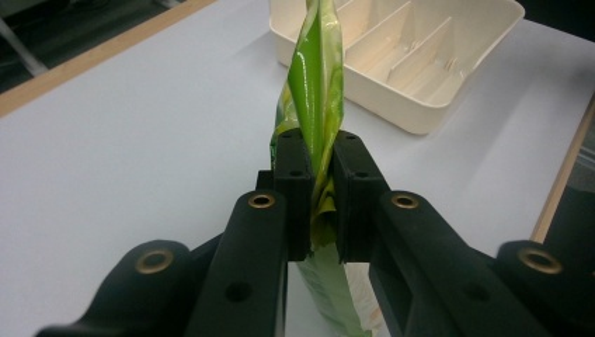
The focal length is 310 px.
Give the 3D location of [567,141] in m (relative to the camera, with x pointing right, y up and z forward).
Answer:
(0.280, 0.029, 0.314)

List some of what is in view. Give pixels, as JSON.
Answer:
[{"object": "thin green film", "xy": [319, 91]}]

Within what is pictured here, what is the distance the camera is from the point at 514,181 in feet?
0.936

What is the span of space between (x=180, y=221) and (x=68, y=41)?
1.847 meters

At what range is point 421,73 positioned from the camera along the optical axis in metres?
0.360

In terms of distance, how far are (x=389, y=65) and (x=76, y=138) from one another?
0.366 metres

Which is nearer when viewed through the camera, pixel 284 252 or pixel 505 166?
pixel 284 252

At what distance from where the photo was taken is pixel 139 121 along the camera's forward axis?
0.337 m

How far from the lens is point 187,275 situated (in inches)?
2.38

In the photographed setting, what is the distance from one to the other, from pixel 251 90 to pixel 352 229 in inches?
12.02

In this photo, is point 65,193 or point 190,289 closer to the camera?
point 190,289

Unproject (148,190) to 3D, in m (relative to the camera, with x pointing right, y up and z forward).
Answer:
(-0.141, -0.020, 0.286)

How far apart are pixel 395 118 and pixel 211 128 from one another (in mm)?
194

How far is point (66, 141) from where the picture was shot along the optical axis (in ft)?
1.058

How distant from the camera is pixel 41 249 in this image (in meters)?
0.254

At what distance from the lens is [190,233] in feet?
0.854

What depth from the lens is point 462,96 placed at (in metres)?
0.339

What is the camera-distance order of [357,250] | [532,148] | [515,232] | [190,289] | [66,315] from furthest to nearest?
[532,148], [515,232], [66,315], [357,250], [190,289]
